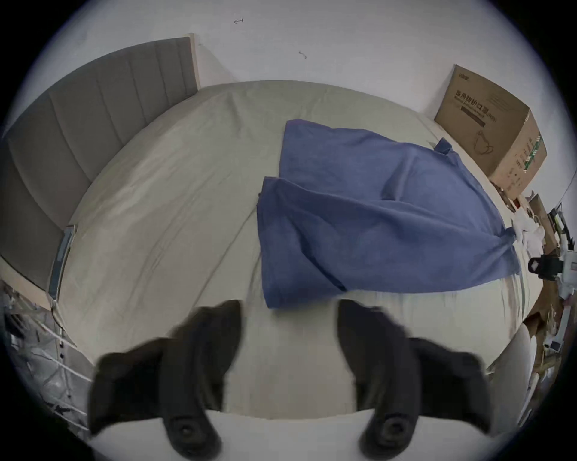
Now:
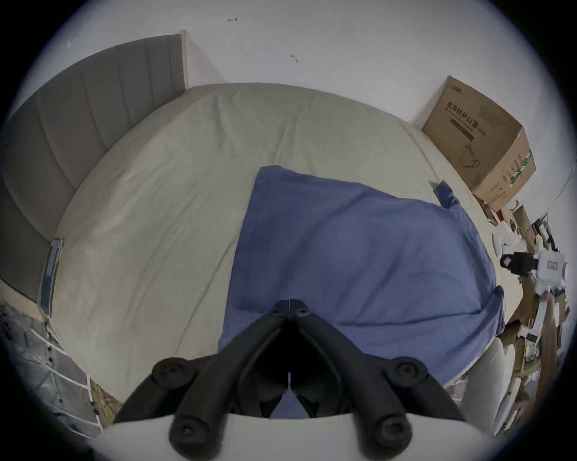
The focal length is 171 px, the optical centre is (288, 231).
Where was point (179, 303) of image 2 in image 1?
[193, 277]
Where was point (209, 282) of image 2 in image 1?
[229, 253]
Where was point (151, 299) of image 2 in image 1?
[162, 274]
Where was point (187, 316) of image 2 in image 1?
[201, 291]
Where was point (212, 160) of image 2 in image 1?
[231, 143]
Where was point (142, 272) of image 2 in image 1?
[155, 247]
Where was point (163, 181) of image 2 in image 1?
[180, 163]
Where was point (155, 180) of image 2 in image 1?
[173, 164]
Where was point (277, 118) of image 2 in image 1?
[292, 108]
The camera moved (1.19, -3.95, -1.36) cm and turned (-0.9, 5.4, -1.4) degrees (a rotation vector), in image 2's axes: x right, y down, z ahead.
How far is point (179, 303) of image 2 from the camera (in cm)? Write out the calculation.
Match in image 1: (193, 277)
Lens distortion: too large to triangulate
Estimated depth ≈ 15.3 cm
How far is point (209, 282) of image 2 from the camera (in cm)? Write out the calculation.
Match in image 1: (229, 253)
Lens distortion: too large to triangulate
Estimated depth ≈ 17.3 cm
